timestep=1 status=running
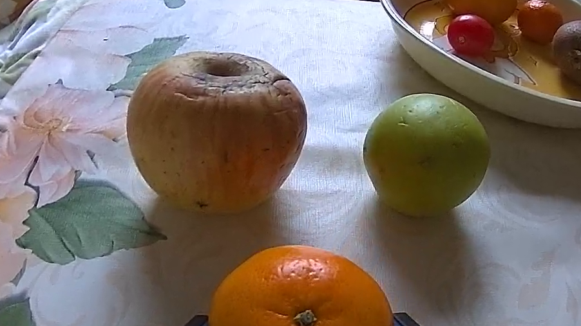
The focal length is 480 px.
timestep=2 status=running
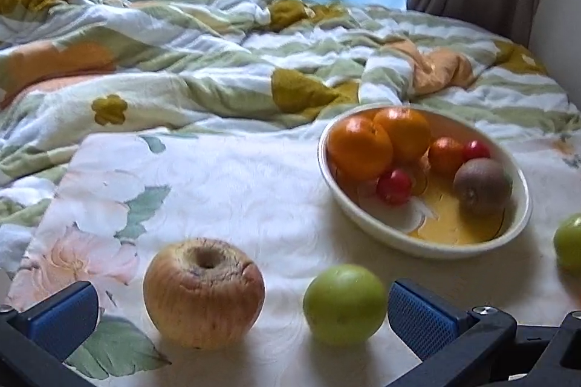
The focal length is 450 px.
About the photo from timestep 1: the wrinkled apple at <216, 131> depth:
0.157 m
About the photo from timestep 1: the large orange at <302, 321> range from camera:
0.119 m
